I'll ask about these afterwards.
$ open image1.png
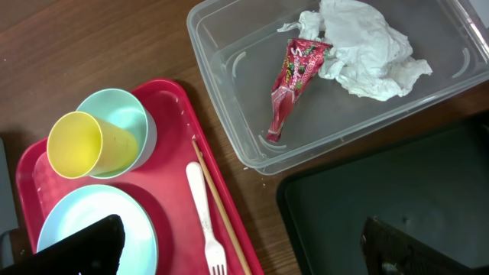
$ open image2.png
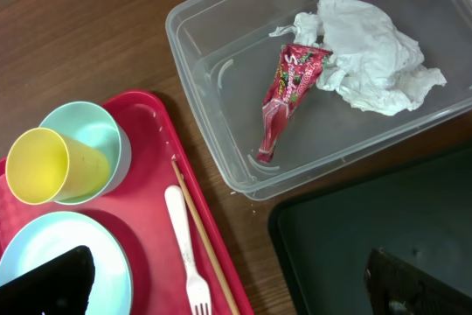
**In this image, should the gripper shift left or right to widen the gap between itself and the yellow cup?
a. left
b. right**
b

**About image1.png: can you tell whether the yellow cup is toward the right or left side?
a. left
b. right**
a

